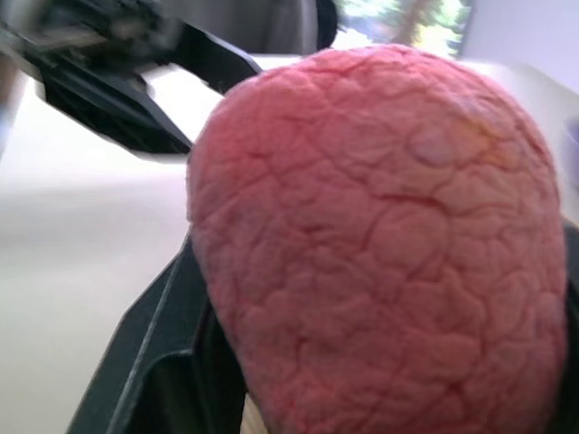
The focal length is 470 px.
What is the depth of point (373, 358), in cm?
5.4
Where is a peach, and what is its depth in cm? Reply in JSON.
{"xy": [382, 260], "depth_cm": 5.4}
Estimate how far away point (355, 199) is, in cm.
5.5
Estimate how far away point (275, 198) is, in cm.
5.7
